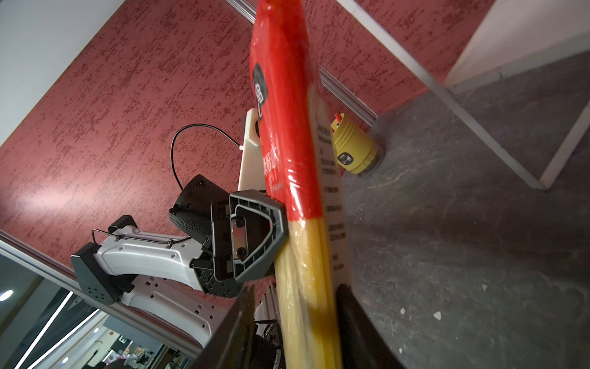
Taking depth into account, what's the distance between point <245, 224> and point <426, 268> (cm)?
~27 cm
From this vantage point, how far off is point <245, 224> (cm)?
Depth: 16 cm.
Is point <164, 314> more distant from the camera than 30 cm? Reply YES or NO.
YES
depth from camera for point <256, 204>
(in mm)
143 mm, roughly.
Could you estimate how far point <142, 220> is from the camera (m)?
Looks like 0.69 m.
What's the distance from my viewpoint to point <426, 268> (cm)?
That's 29 cm.
